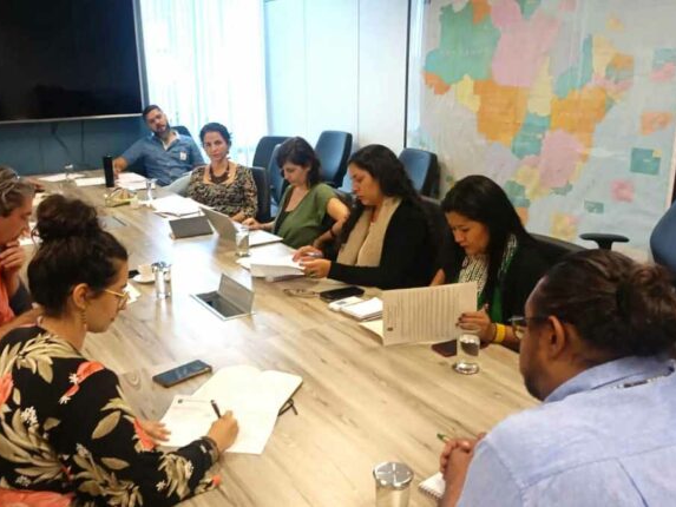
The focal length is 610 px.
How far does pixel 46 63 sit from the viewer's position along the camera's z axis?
17.1 feet

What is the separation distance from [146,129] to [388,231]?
4080 millimetres

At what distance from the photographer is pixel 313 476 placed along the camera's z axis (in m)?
1.26

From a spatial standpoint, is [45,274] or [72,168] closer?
[45,274]

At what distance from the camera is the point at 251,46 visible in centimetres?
606

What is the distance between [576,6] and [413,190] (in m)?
1.68

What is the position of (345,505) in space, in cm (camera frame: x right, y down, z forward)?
(1, 48, 118)

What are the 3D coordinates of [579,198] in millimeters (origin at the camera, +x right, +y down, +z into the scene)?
(1375, -313, 3563)

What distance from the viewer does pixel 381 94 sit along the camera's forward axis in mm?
4969

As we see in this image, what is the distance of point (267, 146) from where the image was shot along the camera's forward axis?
562 cm

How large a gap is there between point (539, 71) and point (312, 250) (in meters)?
1.92

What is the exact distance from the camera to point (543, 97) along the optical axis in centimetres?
364

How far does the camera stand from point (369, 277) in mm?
2410

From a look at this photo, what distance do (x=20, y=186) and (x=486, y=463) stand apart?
1.62 m

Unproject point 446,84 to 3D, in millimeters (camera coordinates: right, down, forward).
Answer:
(756, -1184, 4334)

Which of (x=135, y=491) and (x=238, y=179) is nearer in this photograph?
(x=135, y=491)

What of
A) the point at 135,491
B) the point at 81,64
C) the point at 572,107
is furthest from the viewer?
the point at 81,64

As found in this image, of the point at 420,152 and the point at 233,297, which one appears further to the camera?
the point at 420,152

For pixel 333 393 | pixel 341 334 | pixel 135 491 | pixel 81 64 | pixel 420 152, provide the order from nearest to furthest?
pixel 135 491, pixel 333 393, pixel 341 334, pixel 420 152, pixel 81 64

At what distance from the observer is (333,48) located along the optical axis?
538cm

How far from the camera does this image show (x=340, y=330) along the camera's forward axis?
6.53 feet

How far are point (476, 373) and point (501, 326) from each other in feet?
0.86

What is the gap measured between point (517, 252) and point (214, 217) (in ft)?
5.37
